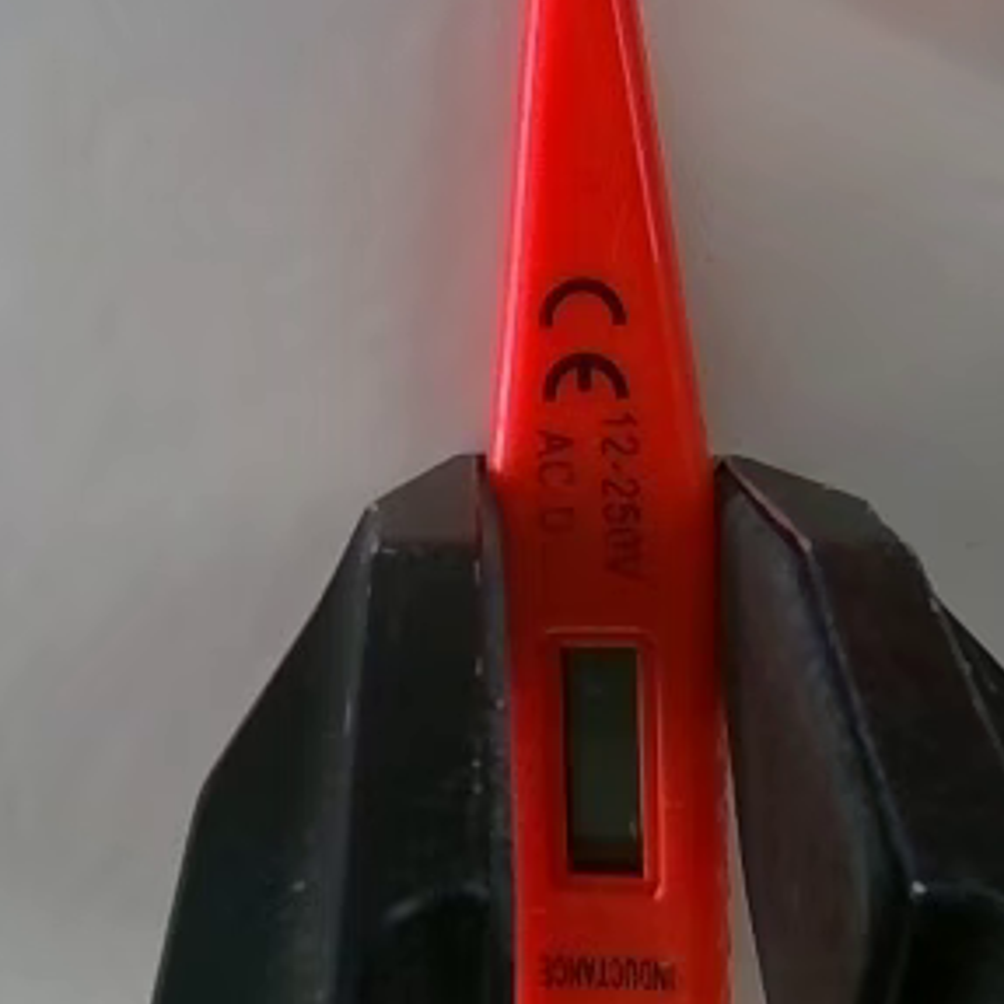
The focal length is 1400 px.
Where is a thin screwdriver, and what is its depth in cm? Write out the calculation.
Position in the image: (603, 481)
Opposite edges: (496, 415), (696, 411)
Apparent size = sqrt((696 - 496)^2 + (415 - 411)^2) = 200 px
True size ≈ 1.3 cm
Distance = focal length * true size / apparent size = 1400 * 1.3 / 200 = 9.1 cm
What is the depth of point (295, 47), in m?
0.10
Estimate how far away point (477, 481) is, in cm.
9.2
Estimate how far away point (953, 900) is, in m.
0.06
